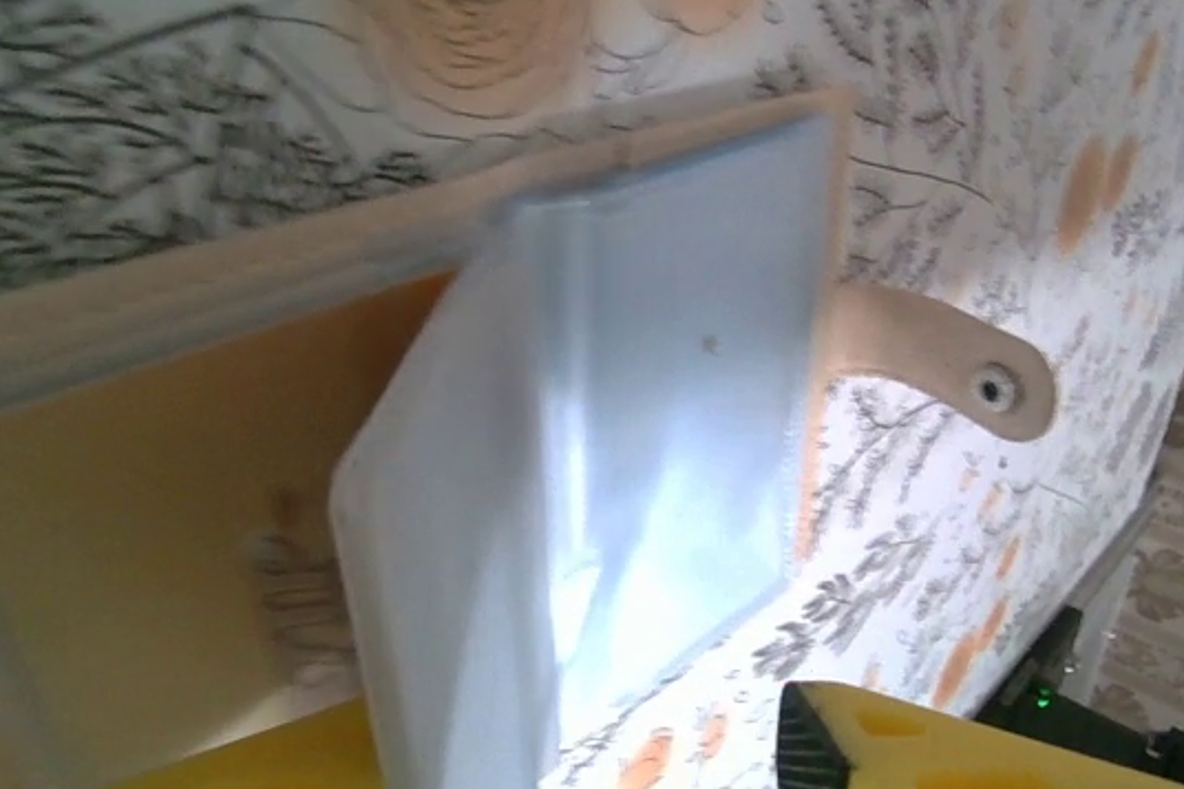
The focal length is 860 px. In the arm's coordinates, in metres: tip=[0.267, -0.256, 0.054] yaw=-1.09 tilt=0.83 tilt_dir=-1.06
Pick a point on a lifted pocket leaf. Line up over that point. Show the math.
Lifted pocket leaf: at (555, 516)
Where the gripper would land: (406, 576)
Error right in the picture ≈ 0.020 m
Error up in the picture ≈ 0.004 m
Picture right, in the arm's axes = (cos(yaw), sin(yaw)) = (cos(-1.09), sin(-1.09)) = (0.462, -0.887)
Picture up, in the arm's axes = (-sin(yaw), cos(yaw)) = (0.887, 0.462)
Move = error right × picture right + error up × picture up = 0.020 × (0.462, -0.887) + 0.004 × (0.887, 0.462) = (0.013, -0.016) m
Goal = tip + move = (0.267, -0.256) + (0.013, -0.016) = (0.280, -0.272) m
Distance to move = √(0.013² + (-0.016)²) = 0.021 m
Lined up before moving (within 0.02 m)? 0.021 ≥ 0.02, so no
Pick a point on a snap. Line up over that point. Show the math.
Snap: at (995, 390)
Where the gripper would land: (406, 576)
Error right in the picture ≈ 0.109 m
Error up in the picture ≈ 0.003 m
Picture right, in the arm's axes = (cos(yaw), sin(yaw)) = (cos(-1.09), sin(-1.09)) = (0.462, -0.887)
Picture up, in the arm's axes = (-sin(yaw), cos(yaw)) = (0.887, 0.462)
Move = error right × picture right + error up × picture up = 0.109 × (0.462, -0.887) + 0.003 × (0.887, 0.462) = (0.053, -0.095) m
Goal = tip + move = (0.267, -0.256) + (0.053, -0.095) = (0.320, -0.351) m
Distance to move = √(0.053² + (-0.095)²) = 0.109 m
Lined up before moving (within 0.02 m)? 0.109 ≥ 0.02, so no
